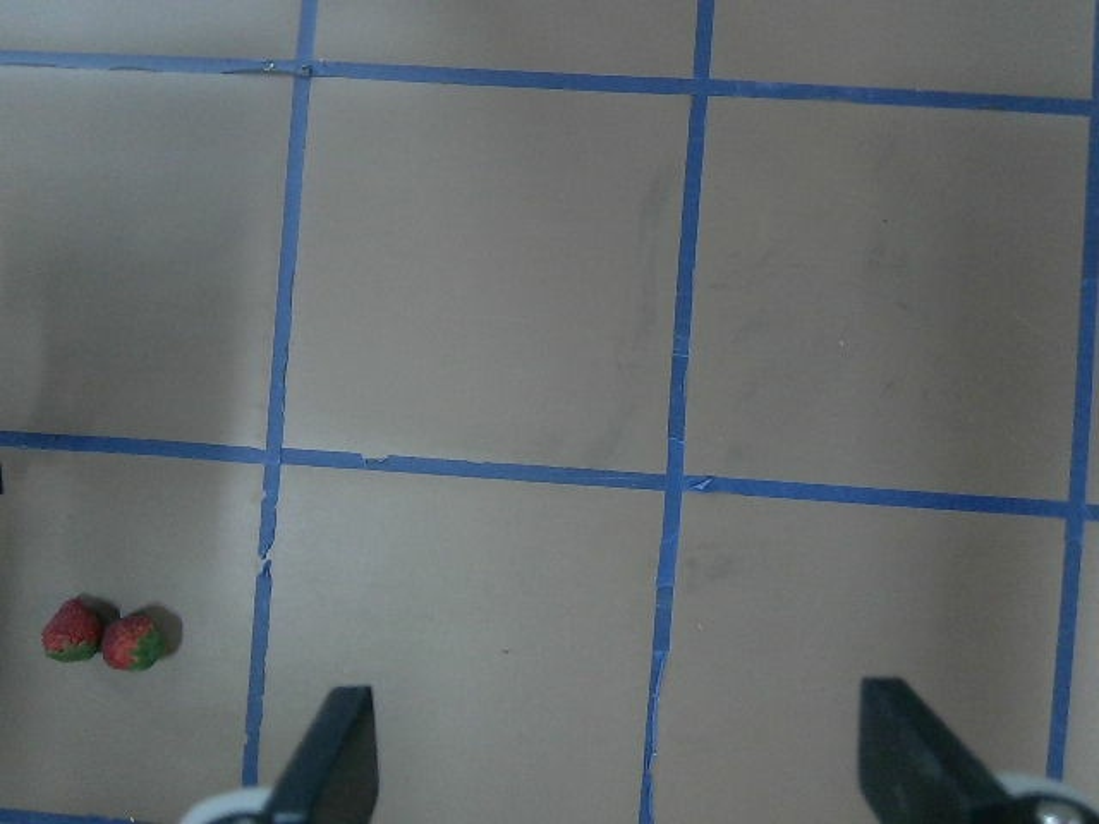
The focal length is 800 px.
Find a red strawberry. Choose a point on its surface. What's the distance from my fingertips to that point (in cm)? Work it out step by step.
Where the fingertips would meet: at (612, 701), depth ≈ 16.0 cm
Red strawberry: at (74, 630), depth ≈ 46.8 cm
Forward = object depth - fingertip depth = 46.8 - 16.0 = 30.8 cm
Right of the fingertips ≈ -29.3 cm
Down from the fingertips ≈ 7.0 cm
Total distance = √(forward² + right² + down²) = √(30.8² + (-29.3)² + 7.0²) = 43.1 cm
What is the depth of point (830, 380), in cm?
47.4
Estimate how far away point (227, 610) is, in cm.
48.8
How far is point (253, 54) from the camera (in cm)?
48.8
